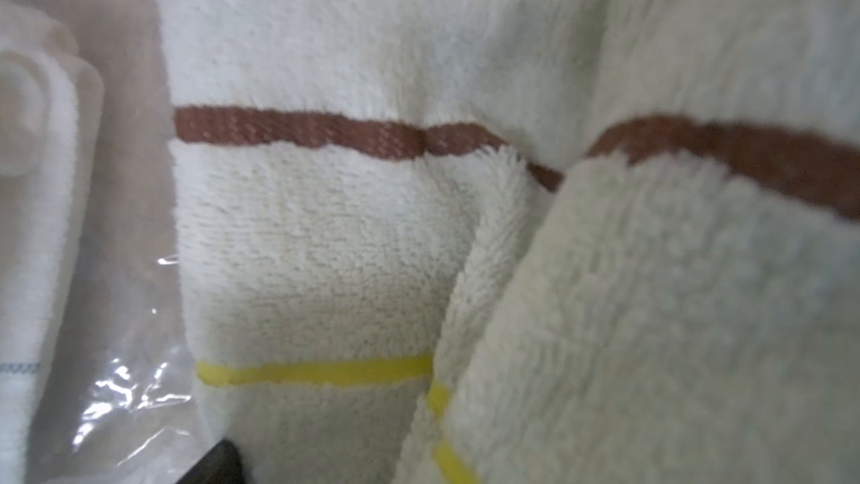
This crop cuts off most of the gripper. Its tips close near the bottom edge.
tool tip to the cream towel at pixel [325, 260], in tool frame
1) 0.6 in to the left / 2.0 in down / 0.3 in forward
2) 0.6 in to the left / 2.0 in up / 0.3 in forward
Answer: 2)
